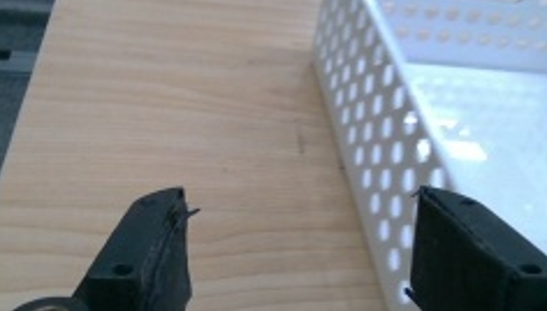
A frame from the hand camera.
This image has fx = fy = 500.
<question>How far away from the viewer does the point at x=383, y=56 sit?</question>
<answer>21.1 centimeters.</answer>
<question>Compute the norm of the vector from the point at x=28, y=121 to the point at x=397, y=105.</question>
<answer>18.2 centimeters.</answer>
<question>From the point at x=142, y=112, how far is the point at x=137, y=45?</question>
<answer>6.6 centimeters.</answer>
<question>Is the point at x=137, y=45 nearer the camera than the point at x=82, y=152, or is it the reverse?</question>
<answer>The point at x=82, y=152.</answer>
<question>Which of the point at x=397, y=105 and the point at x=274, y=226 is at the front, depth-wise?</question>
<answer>The point at x=397, y=105.</answer>
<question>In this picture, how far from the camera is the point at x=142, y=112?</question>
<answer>27.6 centimeters.</answer>
